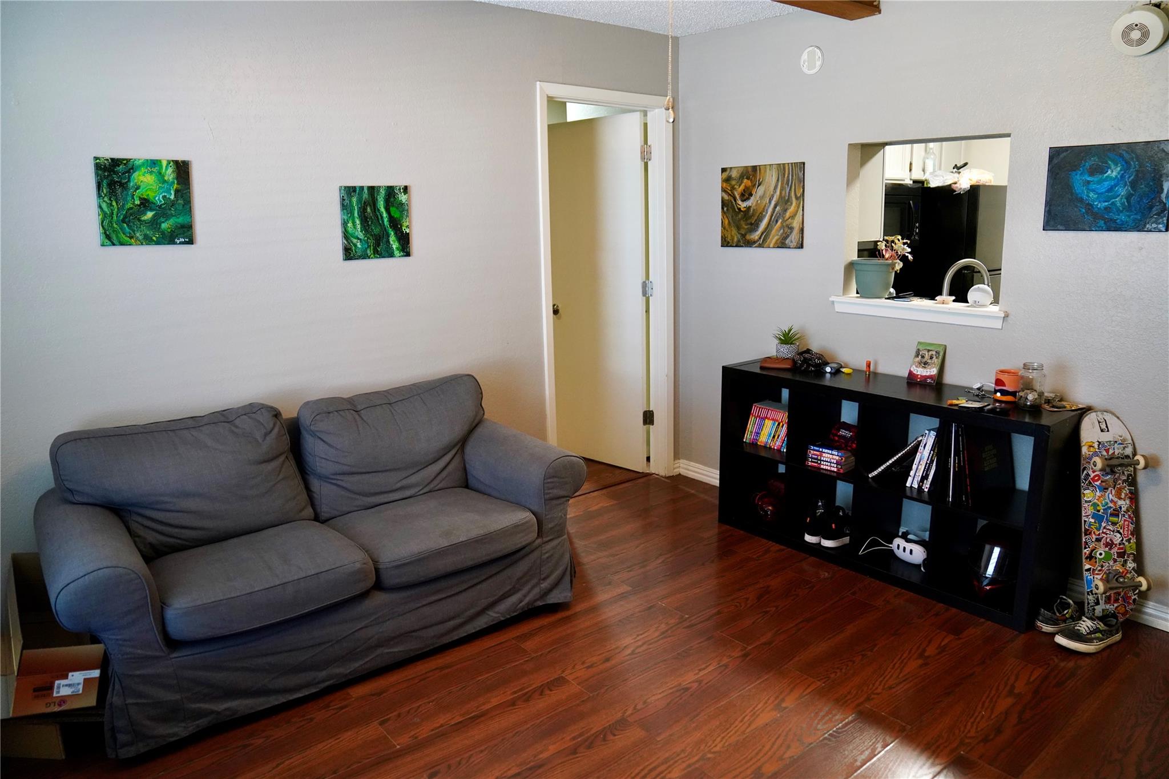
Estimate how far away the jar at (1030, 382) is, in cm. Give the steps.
Edges: (1033, 361), (1030, 408)
True span parallel to the image plane ≈ 17.4 cm
Apparent span = √((1033 − 1030)² + (408 − 361)²) = 47 px
Focal length ≈ 780 px
Depth = focal length × true span ÷ apparent span = 780 × 17.4 ÷ 47 = 288.8 cm
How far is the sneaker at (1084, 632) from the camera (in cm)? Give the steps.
Edges: (1057, 633), (1121, 638)
True span parallel to the image plane ≈ 22.6 cm
Apparent span = √((1121 − 1057)² + (638 − 633)²) = 64 px
Depth = focal length × true span ÷ apparent span = 780 × 22.6 ÷ 64 = 275.4 cm
